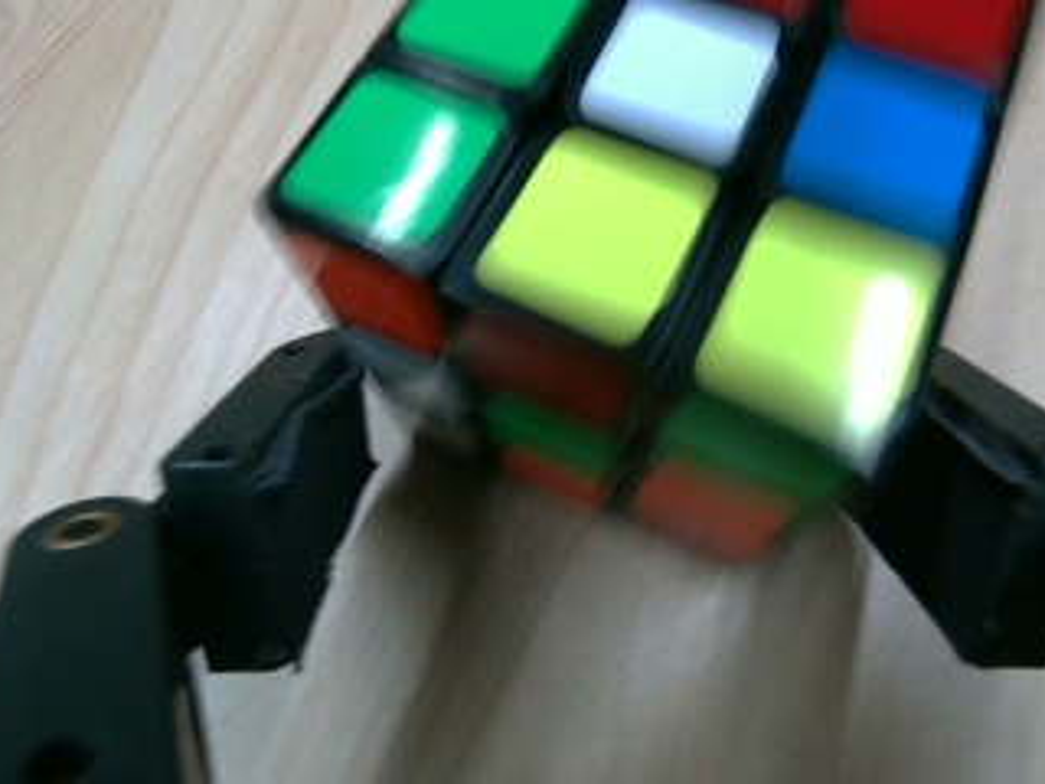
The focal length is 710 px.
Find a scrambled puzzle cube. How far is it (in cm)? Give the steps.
Location: (625, 200)
Edges: (308, 279), (955, 279)
Apparent size = 955 - 308 = 647 px
Physical size ≈ 5.7 cm
Distance = focal length · physical size / apparent size = 710 · 5.7 / 647 = 6.3 cm
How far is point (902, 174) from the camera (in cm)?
6.5
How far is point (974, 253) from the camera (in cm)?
12.1
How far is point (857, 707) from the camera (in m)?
0.10
